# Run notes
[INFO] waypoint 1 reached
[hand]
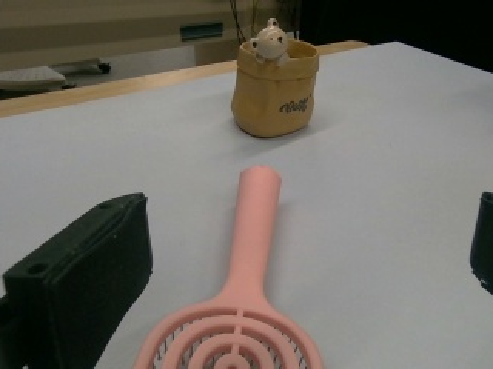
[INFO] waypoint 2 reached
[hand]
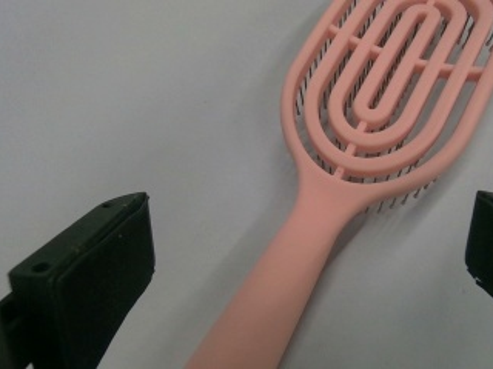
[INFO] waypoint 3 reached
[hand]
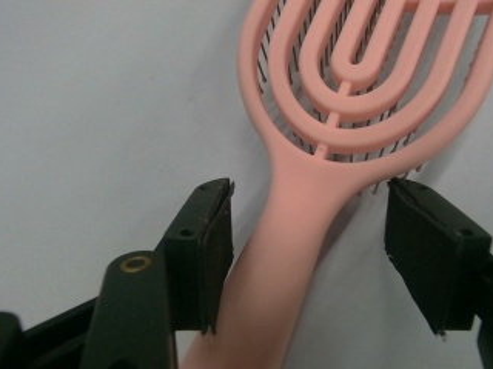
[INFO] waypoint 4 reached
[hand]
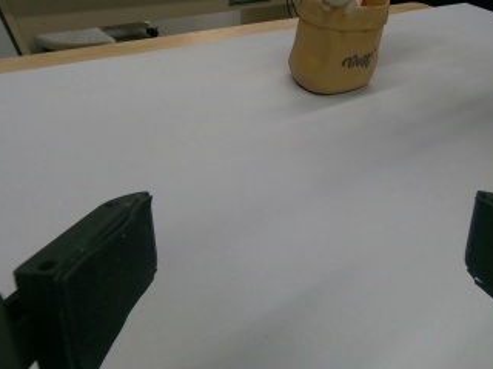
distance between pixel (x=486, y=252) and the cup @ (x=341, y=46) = 0.246 metres
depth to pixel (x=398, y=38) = 0.437 metres
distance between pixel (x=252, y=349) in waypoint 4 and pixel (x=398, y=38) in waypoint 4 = 0.448 metres
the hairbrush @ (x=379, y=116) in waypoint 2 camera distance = 0.125 metres
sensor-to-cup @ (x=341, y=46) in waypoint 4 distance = 0.279 metres
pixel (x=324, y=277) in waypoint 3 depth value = 0.113 metres
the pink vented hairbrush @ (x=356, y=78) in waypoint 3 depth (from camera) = 0.096 metres
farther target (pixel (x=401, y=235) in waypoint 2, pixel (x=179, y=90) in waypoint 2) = Pixel (x=179, y=90) in waypoint 2
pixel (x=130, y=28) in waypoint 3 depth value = 0.153 metres
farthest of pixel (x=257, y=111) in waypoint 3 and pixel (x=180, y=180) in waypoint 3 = Pixel (x=180, y=180) in waypoint 3
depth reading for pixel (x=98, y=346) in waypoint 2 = 0.070 metres
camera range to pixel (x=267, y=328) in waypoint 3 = 0.084 metres
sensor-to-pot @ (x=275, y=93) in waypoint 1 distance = 0.303 metres
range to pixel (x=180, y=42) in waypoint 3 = 0.147 metres
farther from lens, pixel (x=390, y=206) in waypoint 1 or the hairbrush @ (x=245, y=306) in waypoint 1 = Pixel (x=390, y=206) in waypoint 1
